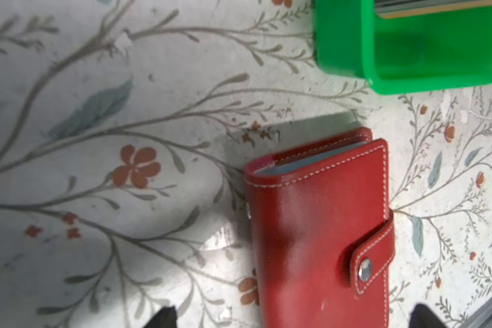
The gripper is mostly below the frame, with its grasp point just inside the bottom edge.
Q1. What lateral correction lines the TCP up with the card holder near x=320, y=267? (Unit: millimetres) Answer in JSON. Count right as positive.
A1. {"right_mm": 14}

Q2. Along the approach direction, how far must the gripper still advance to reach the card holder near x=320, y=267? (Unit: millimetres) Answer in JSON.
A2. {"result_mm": 38}

